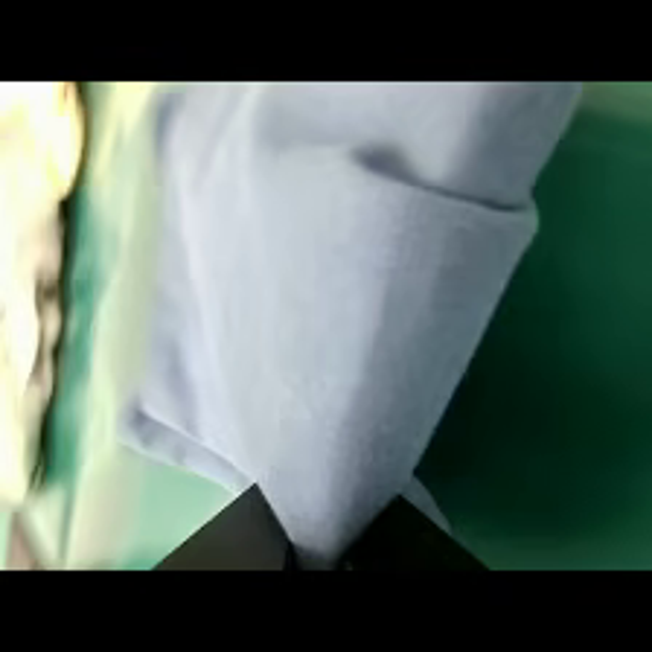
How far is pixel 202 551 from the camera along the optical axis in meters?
0.109

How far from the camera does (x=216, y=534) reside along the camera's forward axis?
0.382 ft

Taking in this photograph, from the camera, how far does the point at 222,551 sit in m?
0.109
